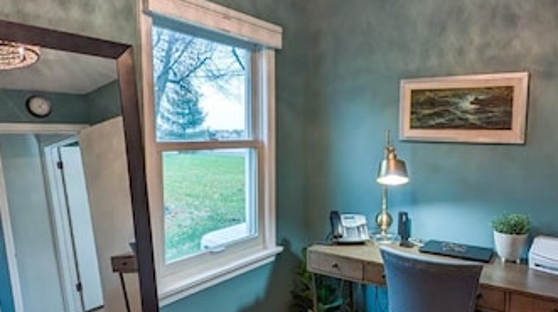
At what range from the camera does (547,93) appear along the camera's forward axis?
2.12m

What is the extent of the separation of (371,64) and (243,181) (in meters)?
1.11

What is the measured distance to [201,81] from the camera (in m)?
2.43

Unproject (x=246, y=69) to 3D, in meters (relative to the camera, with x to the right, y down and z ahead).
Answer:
(-0.18, -0.52, 2.72)

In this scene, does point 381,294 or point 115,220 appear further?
point 381,294

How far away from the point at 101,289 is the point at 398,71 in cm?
201

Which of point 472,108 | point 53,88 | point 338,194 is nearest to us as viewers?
point 53,88

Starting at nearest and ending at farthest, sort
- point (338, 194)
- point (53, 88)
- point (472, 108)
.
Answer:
point (53, 88), point (472, 108), point (338, 194)

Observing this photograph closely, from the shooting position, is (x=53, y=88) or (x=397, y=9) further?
(x=397, y=9)

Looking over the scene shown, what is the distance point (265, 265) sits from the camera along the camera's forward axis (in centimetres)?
276

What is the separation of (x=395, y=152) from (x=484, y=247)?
77 centimetres

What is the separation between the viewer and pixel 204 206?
247cm

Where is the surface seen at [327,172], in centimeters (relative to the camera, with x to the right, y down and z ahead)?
(36, 13, 299)

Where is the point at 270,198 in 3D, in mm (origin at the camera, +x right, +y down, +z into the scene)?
(-39, 280, 2774)

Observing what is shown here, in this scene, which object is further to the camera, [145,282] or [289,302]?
[289,302]

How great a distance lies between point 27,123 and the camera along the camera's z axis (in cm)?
170

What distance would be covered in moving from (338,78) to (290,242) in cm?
117

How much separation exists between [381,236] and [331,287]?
0.56m

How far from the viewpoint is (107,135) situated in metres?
1.90

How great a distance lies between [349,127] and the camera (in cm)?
287

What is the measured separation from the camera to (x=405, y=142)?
263 centimetres

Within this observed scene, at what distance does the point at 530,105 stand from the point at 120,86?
6.63 feet

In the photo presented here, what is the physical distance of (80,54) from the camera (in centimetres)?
181
